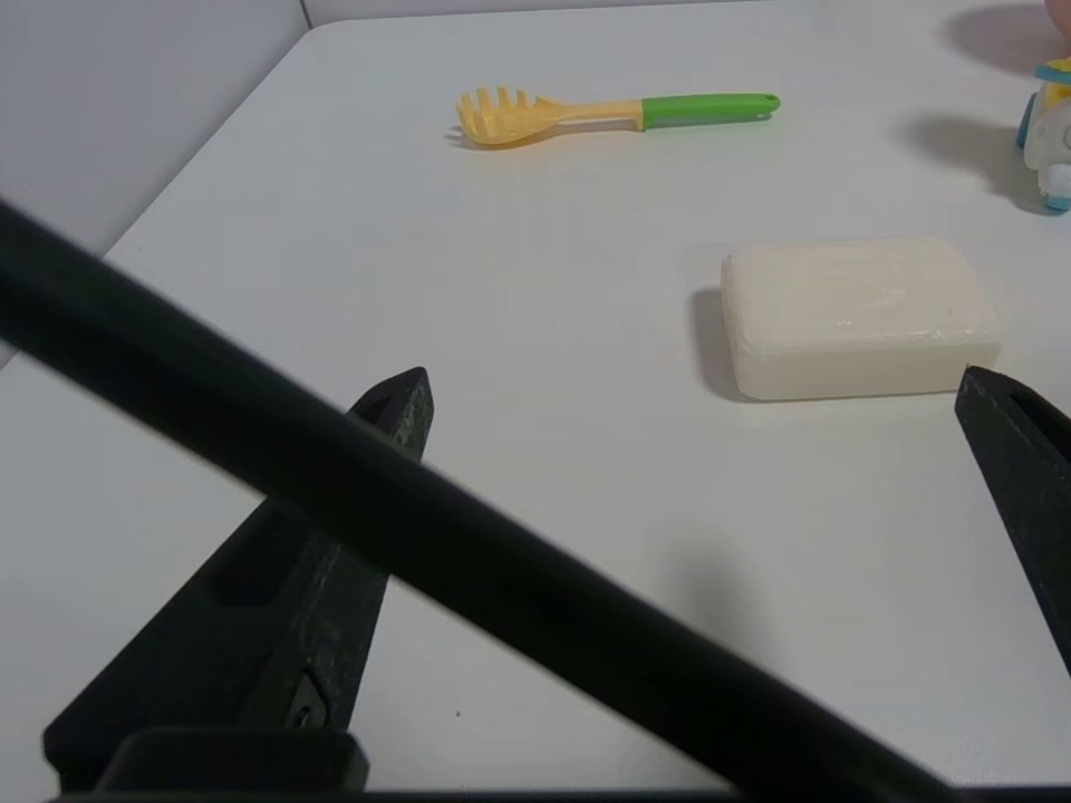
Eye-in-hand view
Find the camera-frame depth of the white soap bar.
about 23.3 centimeters
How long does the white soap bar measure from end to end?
about 8.6 centimeters
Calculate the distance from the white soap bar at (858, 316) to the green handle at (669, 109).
about 20.7 centimeters
